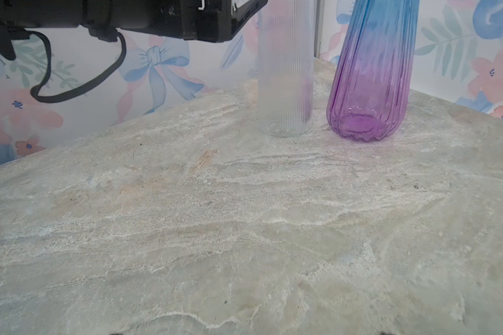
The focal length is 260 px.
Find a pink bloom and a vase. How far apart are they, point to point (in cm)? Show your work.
Pink bloom: pixel (500, 112), depth ≈ 41.8 cm
Vase: pixel (367, 106), depth ≈ 35.2 cm
Gap across the image ≈ 24.1 cm
Depth gap = 41.8 - 35.2 = 6.6 cm
Total distance = sqrt(gap across the image^2 + depth gap^2) = sqrt(24.1^2 + 6.6^2) = 25.0 cm
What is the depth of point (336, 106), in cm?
37.4
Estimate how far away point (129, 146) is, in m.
0.423
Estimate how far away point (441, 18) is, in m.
0.438
